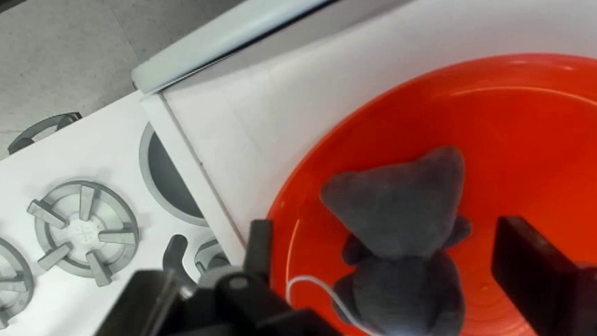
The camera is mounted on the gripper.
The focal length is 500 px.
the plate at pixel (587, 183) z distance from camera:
0.181 m
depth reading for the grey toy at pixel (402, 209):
0.160 m
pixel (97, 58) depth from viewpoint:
0.997 m
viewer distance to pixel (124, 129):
0.595 m
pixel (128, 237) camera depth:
0.611 m
